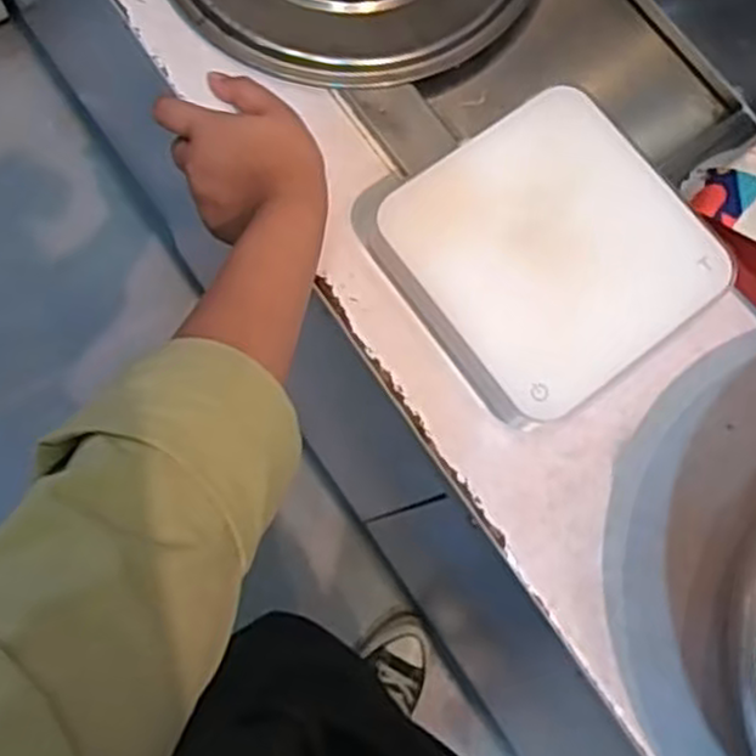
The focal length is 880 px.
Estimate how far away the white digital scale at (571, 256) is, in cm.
51.4
